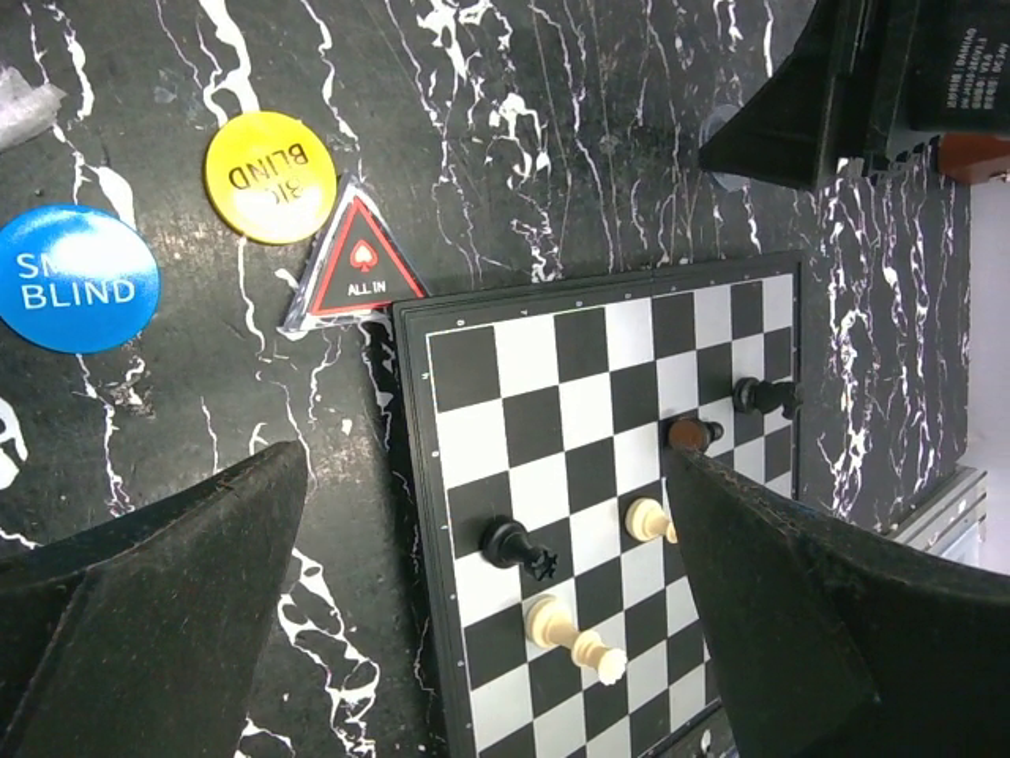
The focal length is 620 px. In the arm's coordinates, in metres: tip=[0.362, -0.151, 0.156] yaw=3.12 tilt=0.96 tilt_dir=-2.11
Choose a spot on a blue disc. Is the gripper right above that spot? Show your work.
Blue disc: at (79, 275)
Going straight down, the gripper lands at: (299, 403)
Gap right in the picture ≈ -0.077 m
Gap up in the picture ≈ 0.048 m
Picture right, in the arm's axes = (cos(yaw), sin(yaw)) = (cos(3.12), sin(3.12)) = (-1.000, 0.022)
Picture up, in the arm's axes = (-sin(yaw), cos(yaw)) = (-0.022, -1.000)
Move = gap right · picture right + gap up · picture up = -0.077 · (-1.000, 0.022) + 0.048 · (-0.022, -1.000) = (0.076, -0.050) m
Target = tip + move = (0.362, -0.151) + (0.076, -0.050) = (0.438, -0.201) m
Length of the move = √(0.076² + (-0.050)²) = 0.091 m
Lined up (within 0.02 m)? 0.091 ≥ 0.02, so no
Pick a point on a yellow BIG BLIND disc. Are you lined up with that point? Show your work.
Yellow BIG BLIND disc: at (269, 169)
Going straight down, the gripper lands at: (299, 403)
Gap right in the picture ≈ -0.014 m
Gap up in the picture ≈ 0.093 m
Picture right, in the arm's axes = (cos(yaw), sin(yaw)) = (cos(3.12), sin(3.12)) = (-1.000, 0.022)
Picture up, in the arm's axes = (-sin(yaw), cos(yaw)) = (-0.022, -1.000)
Move = gap right · picture right + gap up · picture up = -0.014 · (-1.000, 0.022) + 0.093 · (-0.022, -1.000) = (0.012, -0.093) m
Target = tip + move = (0.362, -0.151) + (0.012, -0.093) = (0.374, -0.244) m
Length of the move = √(0.012² + (-0.093)²) = 0.094 m
Lined up (within 0.02 m)? 0.094 ≥ 0.02, so no
